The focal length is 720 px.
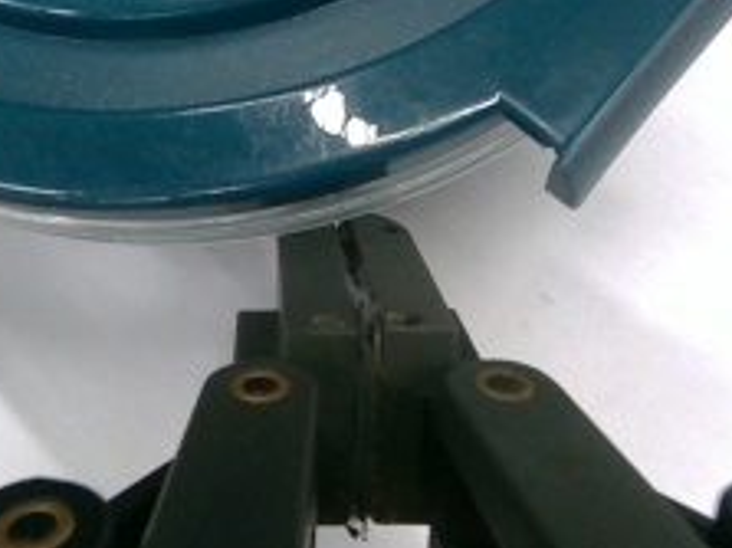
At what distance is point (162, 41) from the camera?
0.233 feet

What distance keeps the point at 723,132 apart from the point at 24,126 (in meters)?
0.127

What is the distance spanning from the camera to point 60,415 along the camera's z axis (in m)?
0.133

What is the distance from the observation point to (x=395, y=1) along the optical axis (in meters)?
0.071

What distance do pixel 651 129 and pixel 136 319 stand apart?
10.6cm

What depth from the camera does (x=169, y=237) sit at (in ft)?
0.251

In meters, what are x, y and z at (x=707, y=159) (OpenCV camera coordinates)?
(0.064, -0.022, 0.142)

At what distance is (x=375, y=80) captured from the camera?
0.069 meters

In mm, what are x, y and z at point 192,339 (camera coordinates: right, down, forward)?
(-34, 13, 135)

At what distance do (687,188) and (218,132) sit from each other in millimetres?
104

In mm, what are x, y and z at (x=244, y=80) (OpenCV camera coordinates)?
(-12, -19, 69)

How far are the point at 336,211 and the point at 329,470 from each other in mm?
28

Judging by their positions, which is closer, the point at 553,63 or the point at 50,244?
the point at 553,63

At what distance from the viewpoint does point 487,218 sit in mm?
139

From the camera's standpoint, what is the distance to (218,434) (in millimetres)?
64

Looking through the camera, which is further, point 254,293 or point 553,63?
point 254,293

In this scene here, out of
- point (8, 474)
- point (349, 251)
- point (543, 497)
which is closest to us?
point (543, 497)

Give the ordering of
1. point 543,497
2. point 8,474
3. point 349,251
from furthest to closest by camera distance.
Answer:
1. point 8,474
2. point 349,251
3. point 543,497

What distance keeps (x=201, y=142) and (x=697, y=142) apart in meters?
0.109

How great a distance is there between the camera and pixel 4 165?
68 millimetres

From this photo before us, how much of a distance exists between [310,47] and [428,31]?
1.2cm

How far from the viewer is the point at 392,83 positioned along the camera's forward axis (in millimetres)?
69
